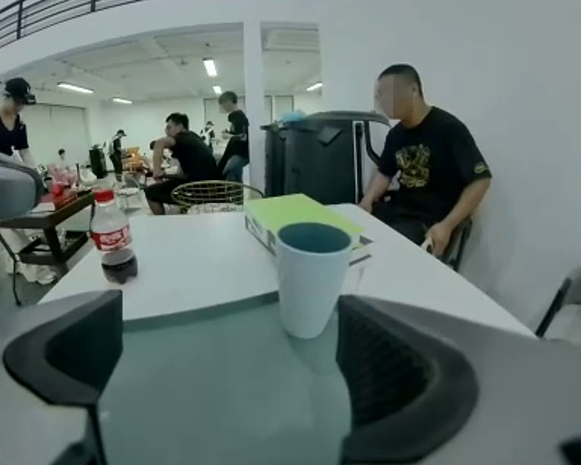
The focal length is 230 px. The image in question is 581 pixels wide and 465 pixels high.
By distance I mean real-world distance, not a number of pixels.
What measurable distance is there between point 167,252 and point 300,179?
1.116m

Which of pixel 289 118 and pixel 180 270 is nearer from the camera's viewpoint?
pixel 180 270

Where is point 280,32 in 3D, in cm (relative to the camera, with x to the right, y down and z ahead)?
(2.9, -273.3, 247.3)

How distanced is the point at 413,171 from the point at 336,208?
58.0 centimetres

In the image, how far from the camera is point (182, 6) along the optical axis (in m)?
1.715

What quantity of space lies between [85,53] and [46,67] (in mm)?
837

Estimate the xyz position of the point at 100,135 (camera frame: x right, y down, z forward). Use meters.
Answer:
(-4.638, -2.297, 4.009)

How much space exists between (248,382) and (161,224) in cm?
47.4

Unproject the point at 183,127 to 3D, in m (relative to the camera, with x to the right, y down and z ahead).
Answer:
(-0.926, -0.926, 1.731)

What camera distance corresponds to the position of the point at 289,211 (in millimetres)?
481

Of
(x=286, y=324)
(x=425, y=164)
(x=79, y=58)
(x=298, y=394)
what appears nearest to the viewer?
(x=298, y=394)

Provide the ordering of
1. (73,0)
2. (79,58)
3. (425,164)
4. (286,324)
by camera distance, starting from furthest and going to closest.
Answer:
(79,58)
(73,0)
(425,164)
(286,324)

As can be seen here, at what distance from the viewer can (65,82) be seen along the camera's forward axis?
2438 millimetres

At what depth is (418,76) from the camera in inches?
33.05

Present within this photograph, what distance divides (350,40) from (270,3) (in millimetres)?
1290

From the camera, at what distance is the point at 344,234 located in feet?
0.847

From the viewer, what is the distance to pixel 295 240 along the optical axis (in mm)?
281

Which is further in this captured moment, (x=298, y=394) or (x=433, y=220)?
(x=433, y=220)

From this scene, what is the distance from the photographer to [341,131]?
1.260m

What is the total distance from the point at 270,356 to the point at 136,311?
19.0 cm

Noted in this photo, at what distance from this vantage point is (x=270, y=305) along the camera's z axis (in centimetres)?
31.6

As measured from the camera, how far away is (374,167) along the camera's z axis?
1409 millimetres

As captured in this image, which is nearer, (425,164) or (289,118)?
(425,164)
